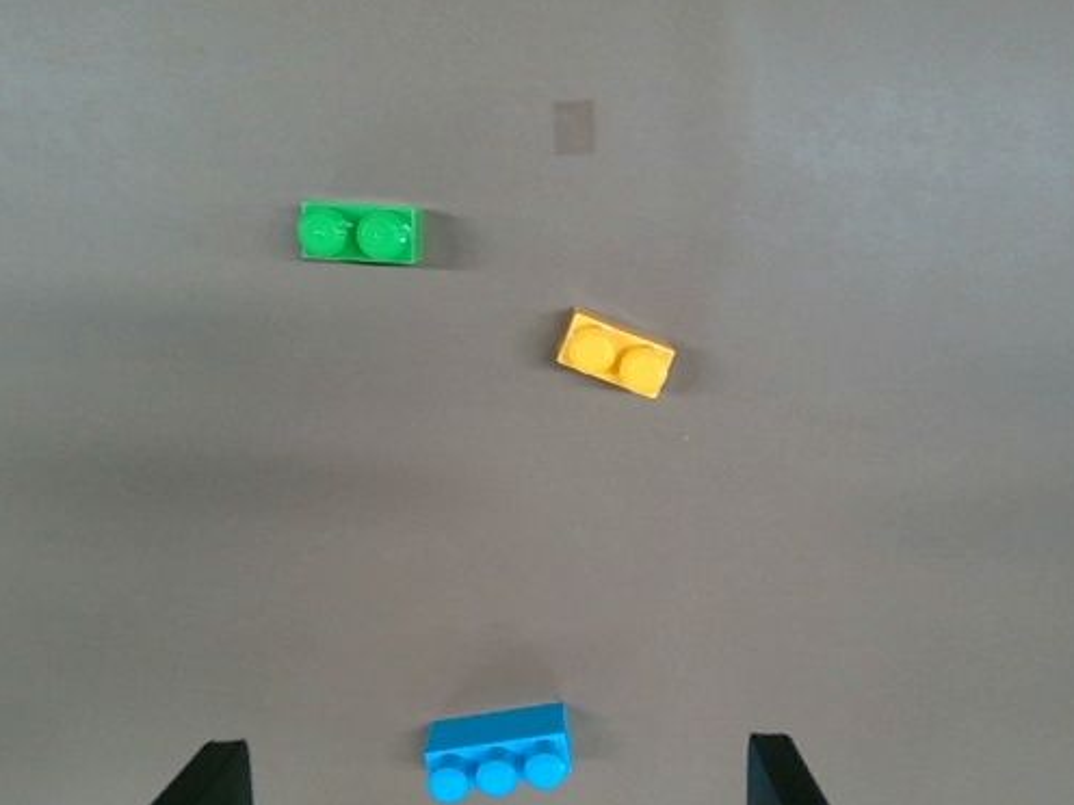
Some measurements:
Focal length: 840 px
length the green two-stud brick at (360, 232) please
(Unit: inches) 2.6 in.
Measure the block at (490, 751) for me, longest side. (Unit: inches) 3.7 in.
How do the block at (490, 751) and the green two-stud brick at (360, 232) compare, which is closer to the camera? The green two-stud brick.
